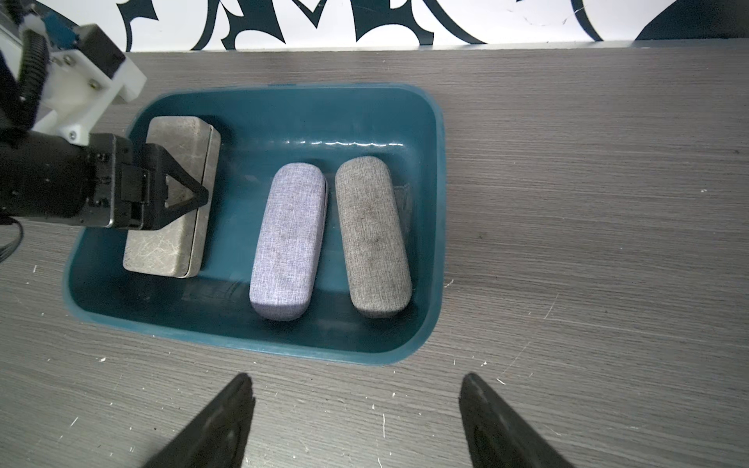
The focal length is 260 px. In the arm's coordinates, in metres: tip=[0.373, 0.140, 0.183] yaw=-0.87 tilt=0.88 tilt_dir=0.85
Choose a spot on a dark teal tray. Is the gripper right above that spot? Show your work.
Dark teal tray: at (321, 125)
Where the gripper would land: (397, 366)
Offset right in the image ≈ -0.077 m
Offset up in the image ≈ 0.240 m
Image right, in the arm's axes = (cos(yaw), sin(yaw)) = (cos(-0.87), sin(-0.87)) = (0.645, -0.764)
Image up, in the arm's axes = (-sin(yaw), cos(yaw)) = (0.764, 0.645)
Move = offset right * image right + offset up * image up = -0.077 * (0.645, -0.764) + 0.240 * (0.764, 0.645) = (0.134, 0.214) m
Goal = tip + move = (0.373, 0.140) + (0.134, 0.214) = (0.507, 0.354) m
Length of the move = sqrt(0.134^2 + 0.214^2) = 0.252 m
Lined up (within 0.02 m)? 0.252 >= 0.02, so no
